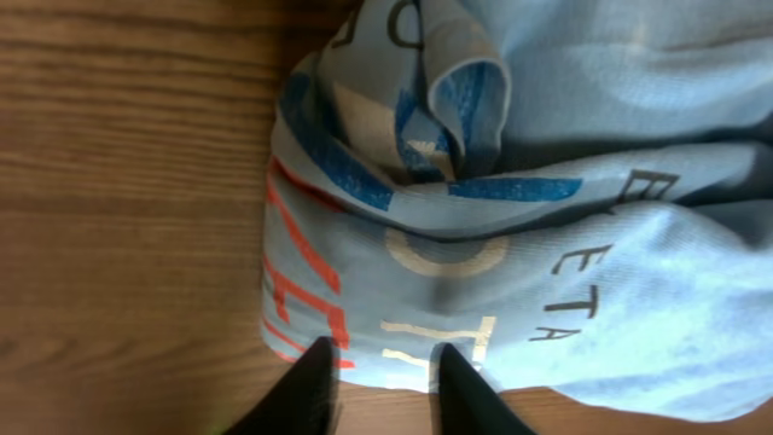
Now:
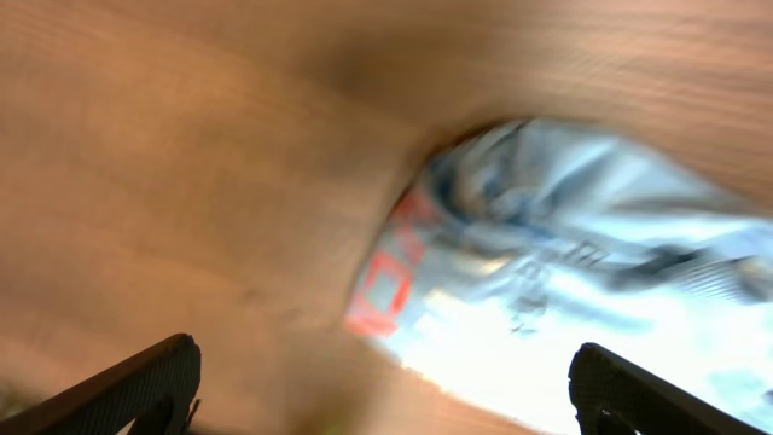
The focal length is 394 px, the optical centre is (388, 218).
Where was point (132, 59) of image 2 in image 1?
out of view
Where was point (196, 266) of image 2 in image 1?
out of view
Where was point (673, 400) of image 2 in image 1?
on the gripper
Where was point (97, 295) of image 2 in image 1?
out of view
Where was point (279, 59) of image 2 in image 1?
out of view
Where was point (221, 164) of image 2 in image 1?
out of view
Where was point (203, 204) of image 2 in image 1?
out of view
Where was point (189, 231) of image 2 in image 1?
out of view
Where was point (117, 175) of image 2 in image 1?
out of view
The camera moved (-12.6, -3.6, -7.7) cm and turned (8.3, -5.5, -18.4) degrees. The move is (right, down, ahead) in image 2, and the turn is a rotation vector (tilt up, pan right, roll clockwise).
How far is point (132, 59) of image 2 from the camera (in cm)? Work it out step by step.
In image 1: out of view, so can't triangulate
Depth ≈ 23.7 cm
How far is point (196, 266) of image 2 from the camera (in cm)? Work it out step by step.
In image 1: out of view, so can't triangulate
Depth ≈ 29.9 cm
